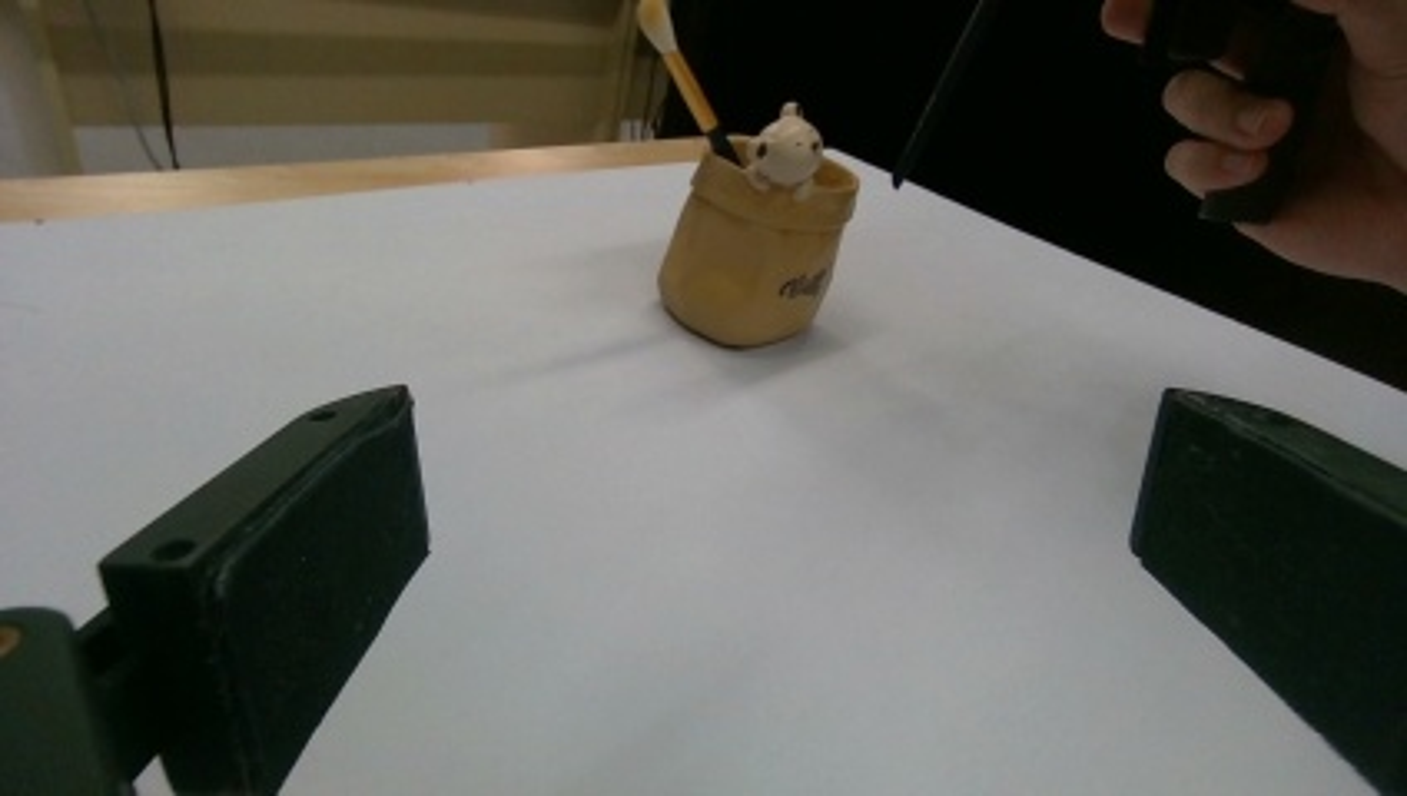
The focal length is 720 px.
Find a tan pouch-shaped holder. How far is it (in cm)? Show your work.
Pixel: (754, 243)
Edge pixels: (720, 344), (776, 188)
Size in the image = sqrt((776 - 720)^2 + (344 - 188)^2) = 166 px
Physical size: about 7.2 cm
Depth = focal length * physical size / size in the image = 720 * 7.2 / 166 = 31.2 cm
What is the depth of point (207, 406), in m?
0.23
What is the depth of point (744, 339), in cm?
32.6
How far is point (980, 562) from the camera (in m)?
0.25
